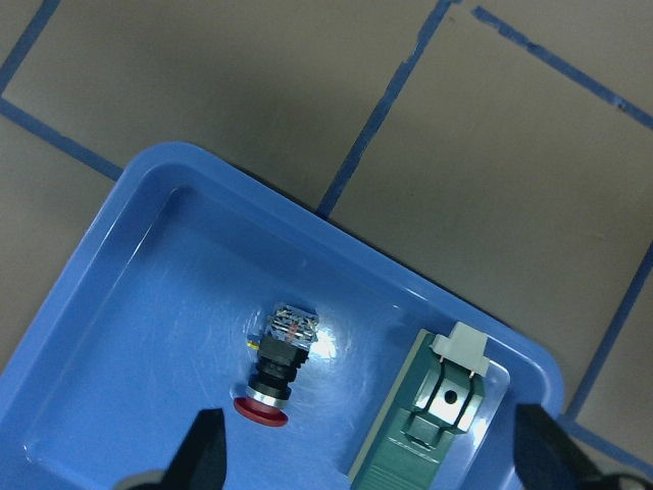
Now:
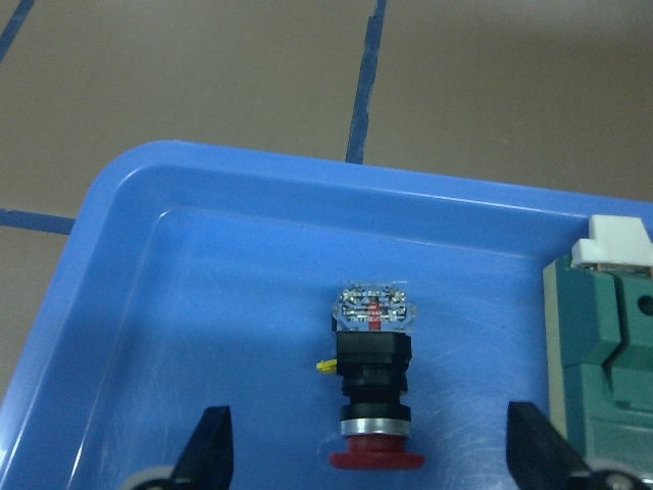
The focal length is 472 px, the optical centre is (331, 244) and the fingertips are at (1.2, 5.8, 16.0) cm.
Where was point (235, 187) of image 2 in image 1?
[236, 198]
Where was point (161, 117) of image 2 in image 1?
[195, 99]
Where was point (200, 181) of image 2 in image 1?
[210, 184]
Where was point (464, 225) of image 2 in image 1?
[384, 284]
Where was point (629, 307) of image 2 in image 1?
[439, 393]
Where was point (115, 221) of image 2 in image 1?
[140, 195]
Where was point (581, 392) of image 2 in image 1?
[392, 420]
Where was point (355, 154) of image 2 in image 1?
[335, 190]
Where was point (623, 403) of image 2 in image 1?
[411, 436]
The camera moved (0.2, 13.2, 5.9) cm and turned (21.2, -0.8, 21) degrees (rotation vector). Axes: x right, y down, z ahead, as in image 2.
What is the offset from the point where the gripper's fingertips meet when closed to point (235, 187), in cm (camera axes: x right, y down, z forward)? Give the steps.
Match in image 1: (236, 198)
Lens distortion: small
Without the rotation = (236, 198) rotated by (-21.2, 0.8, -21) degrees = (261, 410)
Parallax in y = 410 - 187 = 223 px
Pixels from centre = 410 - 244 = 166 px
Depth = (focal length * move down - pixels from centre * move ahead) / parallax = (472 * 13.2 - 166 * 5.9) / 223 = (6230.4 - 979.4) / 223 = 5251 / 223 = 23.5 cm
Right of the camera = (x - centre x) * depth / focal length = (235 - 331) * 23.5 / 472 = -4.8 cm
Down from the camera = (y - centre y) * depth / focal length = (187 - 244) * 23.5 / 472 = -2.8 cm
From the fingertips = (right, down, depth) - fingertips = (-4.8, -2.8, 23.5) - (1.2, 5.8, 16.0) = (-6.0, -8.6, 7.5) cm
Between the fingers? no
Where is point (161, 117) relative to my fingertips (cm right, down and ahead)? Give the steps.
Match in image 1: (195, 99)
Lens distortion: small
Without the rotation = (195, 99) rotated by (-21.2, 0.8, -21) degrees = (195, 330)
Parallax in y = 330 - 117 = 213 px
Pixels from centre = 330 - 244 = 86 px
Depth = (focal length * move down - pixels from centre * move ahead) / parallax = (472 * 13.2 - 86 * 5.9) / 213 = (6230.4 - 507.4) / 213 = 5723 / 213 = 26.9 cm
Right of the camera = (x - centre x) * depth / focal length = (161 - 331) * 26.9 / 472 = -9.7 cm
Down from the camera = (y - centre y) * depth / focal length = (117 - 244) * 26.9 / 472 = -7.2 cm
From the fingertips = (right, down, depth) - fingertips = (-9.7, -7.2, 26.9) - (1.2, 5.8, 16.0) = (-10.9, -13.0, 10.9) cm
Between the fingers? no
